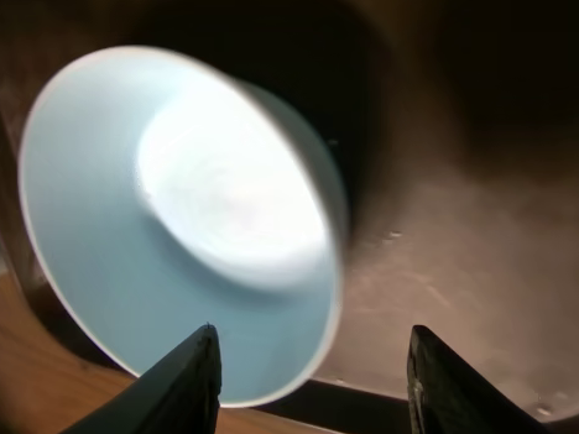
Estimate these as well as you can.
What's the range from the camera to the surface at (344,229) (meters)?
0.146

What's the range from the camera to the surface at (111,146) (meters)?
0.154

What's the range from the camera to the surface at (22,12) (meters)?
0.179

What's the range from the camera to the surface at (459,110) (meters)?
0.121

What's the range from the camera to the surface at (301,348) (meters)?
0.132

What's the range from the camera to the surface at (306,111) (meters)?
0.141

